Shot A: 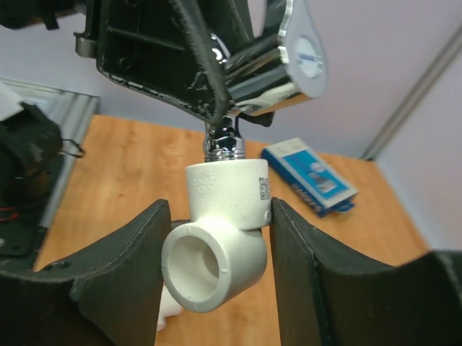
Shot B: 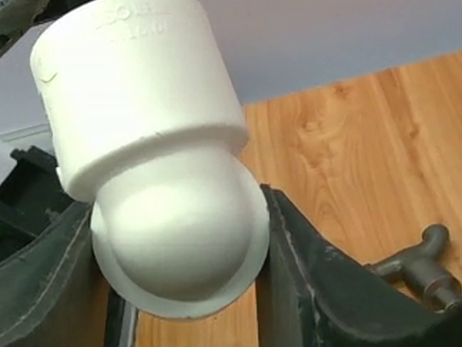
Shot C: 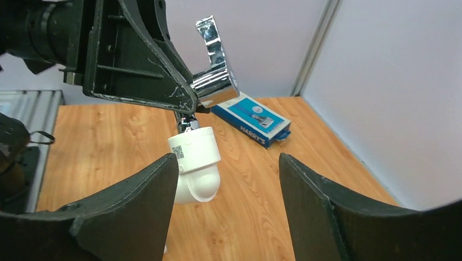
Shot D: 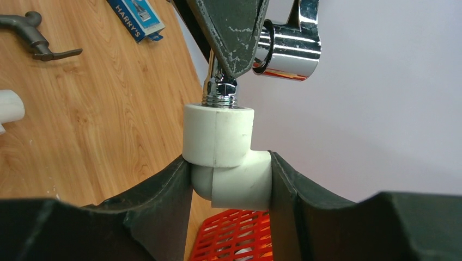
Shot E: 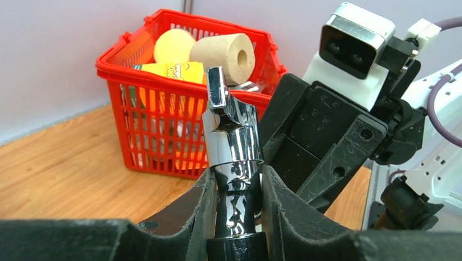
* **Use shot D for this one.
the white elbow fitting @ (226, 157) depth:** 4 in
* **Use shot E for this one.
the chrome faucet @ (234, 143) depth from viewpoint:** 5 in
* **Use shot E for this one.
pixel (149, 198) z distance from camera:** 20 in
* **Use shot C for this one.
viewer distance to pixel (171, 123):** 25 in
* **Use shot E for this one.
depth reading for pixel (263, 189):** 5 in
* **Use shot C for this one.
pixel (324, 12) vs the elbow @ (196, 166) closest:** the elbow @ (196, 166)
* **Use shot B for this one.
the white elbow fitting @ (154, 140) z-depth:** 4 in
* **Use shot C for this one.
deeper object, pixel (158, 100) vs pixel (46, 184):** pixel (46, 184)
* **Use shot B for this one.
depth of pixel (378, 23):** 27 in
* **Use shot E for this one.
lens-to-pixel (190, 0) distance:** 35 in
